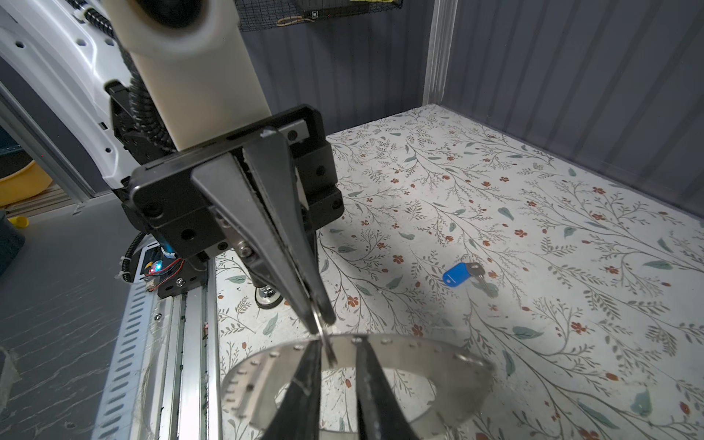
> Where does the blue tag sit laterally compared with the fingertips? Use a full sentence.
Lining my fingers up with the blue tag takes a sideways move of 16.8 cm right.
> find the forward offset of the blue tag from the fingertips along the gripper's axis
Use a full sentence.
The forward offset of the blue tag from the gripper's fingertips along the gripper's axis is 21.1 cm.
